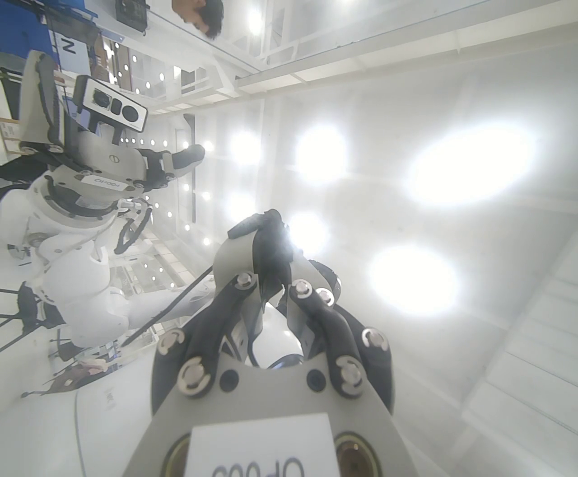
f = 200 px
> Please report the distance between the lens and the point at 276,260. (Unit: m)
~0.113 metres
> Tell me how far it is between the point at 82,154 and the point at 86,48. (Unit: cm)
~671.0 centimetres
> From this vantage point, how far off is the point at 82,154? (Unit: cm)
~17.6 centimetres
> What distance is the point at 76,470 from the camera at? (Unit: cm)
~25.3 centimetres
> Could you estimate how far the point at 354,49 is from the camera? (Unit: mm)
~3329 millimetres
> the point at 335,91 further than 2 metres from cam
yes
